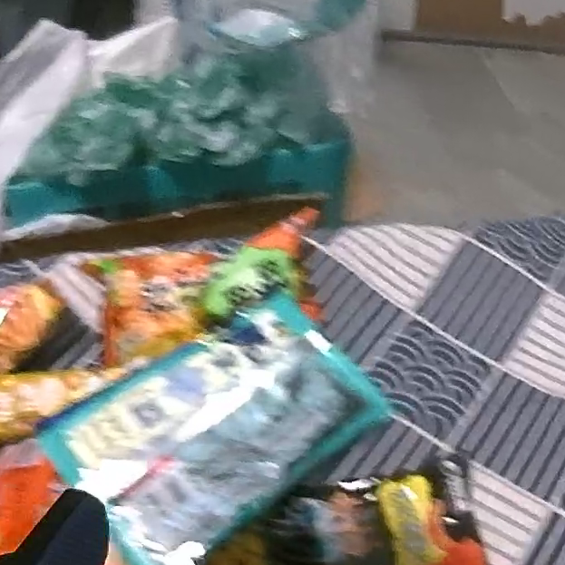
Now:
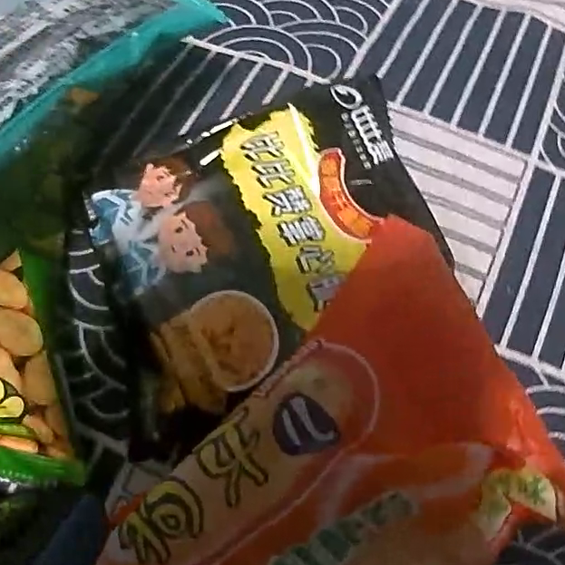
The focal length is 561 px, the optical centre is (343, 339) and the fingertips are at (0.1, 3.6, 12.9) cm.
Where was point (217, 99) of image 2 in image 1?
[377, 451]
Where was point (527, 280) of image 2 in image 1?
out of view
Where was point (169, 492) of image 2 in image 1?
out of view
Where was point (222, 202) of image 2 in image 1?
[376, 523]
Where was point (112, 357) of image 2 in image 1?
out of view
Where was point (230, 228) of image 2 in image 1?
[378, 536]
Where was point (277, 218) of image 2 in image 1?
[404, 535]
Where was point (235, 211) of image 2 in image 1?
[382, 529]
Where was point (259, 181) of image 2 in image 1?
[397, 514]
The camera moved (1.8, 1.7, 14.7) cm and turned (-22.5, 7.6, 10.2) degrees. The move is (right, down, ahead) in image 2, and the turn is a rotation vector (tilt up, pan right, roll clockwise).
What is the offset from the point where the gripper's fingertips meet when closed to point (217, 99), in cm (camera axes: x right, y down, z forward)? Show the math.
Same point in image 1: (377, 451)
Lens distortion: too large to triangulate
Depth by eye ≈ 18.4 cm
Right of the camera ≈ -4.5 cm
Down from the camera ≈ -8.6 cm
From the fingertips = (right, down, depth) − fingertips = (-4.5, -8.6, 18.4) − (0.1, 3.6, 12.9) = (-4.6, -12.2, 5.5) cm
Would closing now pinch that exact spot? no
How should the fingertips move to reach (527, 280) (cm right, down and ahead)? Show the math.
Same point in image 1: out of view, so can't triangulate
Depth by eye ≈ 17.1 cm
Right of the camera ≈ 5.9 cm
Down from the camera ≈ -1.9 cm
From the fingertips = (right, down, depth) − fingertips = (5.9, -1.9, 17.1) − (0.1, 3.6, 12.9) = (5.8, -5.5, 4.2) cm
Would closing now pinch that exact spot? no
